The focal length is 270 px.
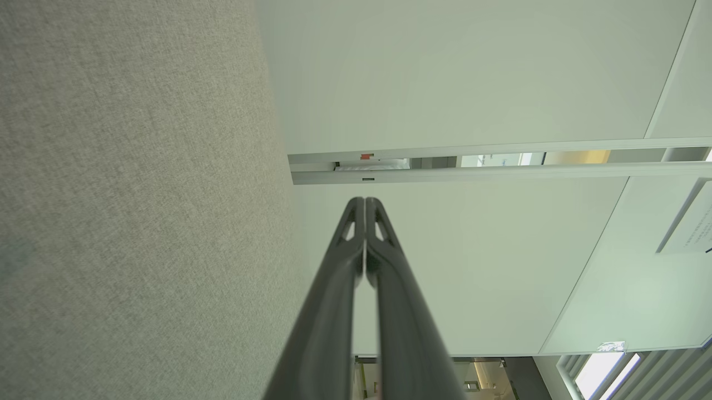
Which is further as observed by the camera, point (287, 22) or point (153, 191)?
point (287, 22)

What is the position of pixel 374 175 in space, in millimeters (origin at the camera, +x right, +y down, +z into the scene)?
(45, -41, 792)

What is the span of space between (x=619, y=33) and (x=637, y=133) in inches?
10.98

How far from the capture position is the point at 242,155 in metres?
0.282

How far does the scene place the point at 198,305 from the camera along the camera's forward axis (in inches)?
8.21

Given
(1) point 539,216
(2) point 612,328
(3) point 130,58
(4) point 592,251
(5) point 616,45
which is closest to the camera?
(3) point 130,58

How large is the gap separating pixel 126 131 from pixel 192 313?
0.455ft

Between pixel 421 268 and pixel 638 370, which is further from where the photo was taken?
pixel 638 370

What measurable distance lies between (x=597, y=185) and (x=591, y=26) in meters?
0.460

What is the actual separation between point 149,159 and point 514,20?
0.709 metres

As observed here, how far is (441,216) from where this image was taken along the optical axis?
860mm

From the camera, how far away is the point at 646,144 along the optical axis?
0.699 meters

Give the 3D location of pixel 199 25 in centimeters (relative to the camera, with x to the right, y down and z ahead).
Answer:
(-13.4, -13.7, 21.9)

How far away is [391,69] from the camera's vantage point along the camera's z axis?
643 millimetres

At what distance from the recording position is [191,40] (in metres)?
0.209

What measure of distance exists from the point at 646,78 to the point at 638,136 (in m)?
0.159

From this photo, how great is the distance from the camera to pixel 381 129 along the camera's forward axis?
28.31 inches

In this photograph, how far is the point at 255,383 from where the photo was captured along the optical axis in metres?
0.292

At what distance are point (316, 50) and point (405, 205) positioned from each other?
497mm

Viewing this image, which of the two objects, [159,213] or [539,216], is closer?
[159,213]

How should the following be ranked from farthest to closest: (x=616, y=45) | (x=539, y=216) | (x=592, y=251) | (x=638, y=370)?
(x=638, y=370), (x=592, y=251), (x=539, y=216), (x=616, y=45)

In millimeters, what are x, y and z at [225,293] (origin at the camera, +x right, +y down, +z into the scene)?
(-122, 96, 243)

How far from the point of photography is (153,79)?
0.564 feet
